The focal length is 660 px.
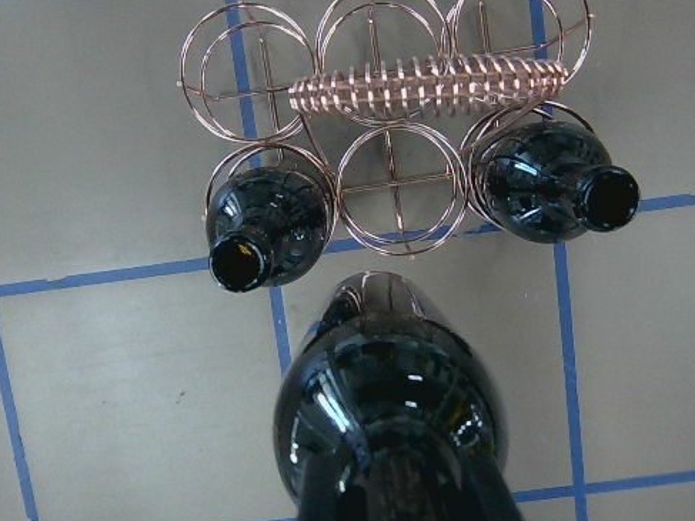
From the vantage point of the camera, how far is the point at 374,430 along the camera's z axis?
0.551ft

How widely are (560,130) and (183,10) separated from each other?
317 millimetres

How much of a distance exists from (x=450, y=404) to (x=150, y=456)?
466 mm

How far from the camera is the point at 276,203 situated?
353mm

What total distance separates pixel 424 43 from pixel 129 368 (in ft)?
1.200

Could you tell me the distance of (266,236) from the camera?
0.303 meters

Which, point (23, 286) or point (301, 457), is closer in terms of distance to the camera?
point (301, 457)

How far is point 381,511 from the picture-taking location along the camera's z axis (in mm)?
130

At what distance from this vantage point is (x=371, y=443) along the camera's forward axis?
163mm

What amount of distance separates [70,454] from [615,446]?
0.474 m

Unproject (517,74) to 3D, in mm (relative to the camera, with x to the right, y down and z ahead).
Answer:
(57, -62, 219)

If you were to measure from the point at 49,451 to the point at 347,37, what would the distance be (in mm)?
437

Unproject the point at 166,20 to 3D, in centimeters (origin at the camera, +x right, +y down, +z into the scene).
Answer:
(-14.4, -19.0, 52.1)

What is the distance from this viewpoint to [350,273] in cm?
54.8

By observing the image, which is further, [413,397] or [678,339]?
[678,339]

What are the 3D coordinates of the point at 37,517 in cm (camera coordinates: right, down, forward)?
(-27.6, 22.9, 59.4)

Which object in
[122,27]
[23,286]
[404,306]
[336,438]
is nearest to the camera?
[336,438]

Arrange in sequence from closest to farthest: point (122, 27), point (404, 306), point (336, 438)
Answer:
1. point (336, 438)
2. point (404, 306)
3. point (122, 27)

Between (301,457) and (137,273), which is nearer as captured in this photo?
(301,457)

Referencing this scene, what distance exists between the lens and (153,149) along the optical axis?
0.538 m

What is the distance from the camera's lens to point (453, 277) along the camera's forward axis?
54.7 cm

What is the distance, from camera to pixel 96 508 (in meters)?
0.591
